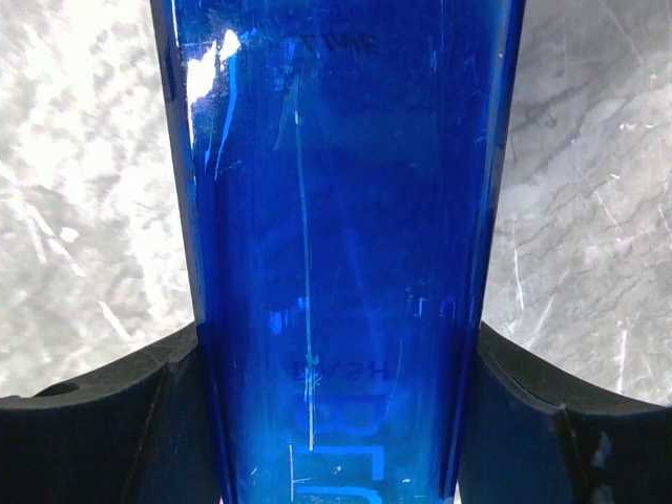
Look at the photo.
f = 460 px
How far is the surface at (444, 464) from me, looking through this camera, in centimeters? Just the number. 10.2
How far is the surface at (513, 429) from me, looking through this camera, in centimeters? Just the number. 7.1
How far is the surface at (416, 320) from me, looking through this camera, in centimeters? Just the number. 9.1
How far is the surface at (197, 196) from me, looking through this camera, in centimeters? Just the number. 8.6
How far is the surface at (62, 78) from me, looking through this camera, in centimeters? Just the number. 20.9
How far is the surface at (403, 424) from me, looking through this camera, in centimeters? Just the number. 9.8
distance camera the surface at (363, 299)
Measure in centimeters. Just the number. 8.9
